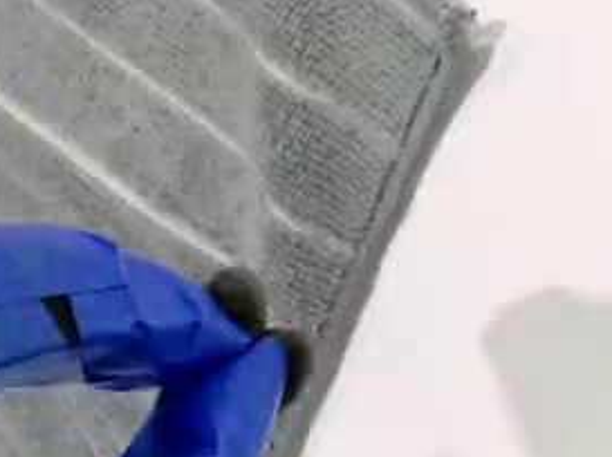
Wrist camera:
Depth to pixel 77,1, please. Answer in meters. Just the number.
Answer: 0.257
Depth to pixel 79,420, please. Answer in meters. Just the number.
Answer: 0.286
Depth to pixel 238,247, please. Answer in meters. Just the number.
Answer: 0.234
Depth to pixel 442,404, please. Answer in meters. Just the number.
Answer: 0.207
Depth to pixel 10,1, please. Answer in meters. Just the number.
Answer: 0.272
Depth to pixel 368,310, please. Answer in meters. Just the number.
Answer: 0.215
